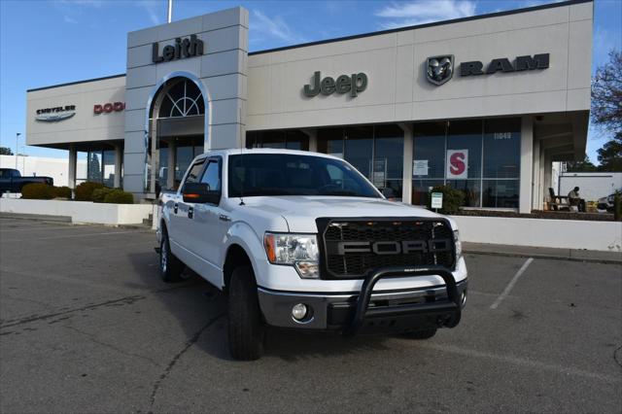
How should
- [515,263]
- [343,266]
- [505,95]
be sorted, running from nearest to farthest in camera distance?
[343,266]
[515,263]
[505,95]

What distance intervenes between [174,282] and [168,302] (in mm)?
1331

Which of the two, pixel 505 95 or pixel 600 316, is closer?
pixel 600 316

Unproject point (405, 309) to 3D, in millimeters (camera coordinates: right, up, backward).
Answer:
(703, -760, -3549)

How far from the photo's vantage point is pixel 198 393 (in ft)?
11.5

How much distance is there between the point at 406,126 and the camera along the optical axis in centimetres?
1817

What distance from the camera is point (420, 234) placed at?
3875 mm

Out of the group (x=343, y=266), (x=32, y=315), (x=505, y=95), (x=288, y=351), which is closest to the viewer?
(x=343, y=266)

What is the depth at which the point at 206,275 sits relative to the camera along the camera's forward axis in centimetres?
527

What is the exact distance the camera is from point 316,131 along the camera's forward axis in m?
20.7

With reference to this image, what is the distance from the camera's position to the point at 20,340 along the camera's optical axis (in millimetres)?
4691

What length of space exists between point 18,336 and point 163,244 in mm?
2950

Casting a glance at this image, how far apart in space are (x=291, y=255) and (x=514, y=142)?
15468 millimetres

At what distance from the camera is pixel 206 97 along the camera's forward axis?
65.4ft

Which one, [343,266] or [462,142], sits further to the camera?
[462,142]

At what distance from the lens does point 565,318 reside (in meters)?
5.94

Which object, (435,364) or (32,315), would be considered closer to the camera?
(435,364)

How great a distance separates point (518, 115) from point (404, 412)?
14.5 metres

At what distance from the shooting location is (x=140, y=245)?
12.5m

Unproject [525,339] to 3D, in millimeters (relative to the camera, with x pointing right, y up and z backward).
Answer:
(2243, -1388, -5008)

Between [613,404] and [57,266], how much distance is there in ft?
29.0

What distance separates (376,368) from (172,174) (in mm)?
24077

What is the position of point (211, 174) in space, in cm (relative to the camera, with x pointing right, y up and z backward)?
(-115, 38, -554)
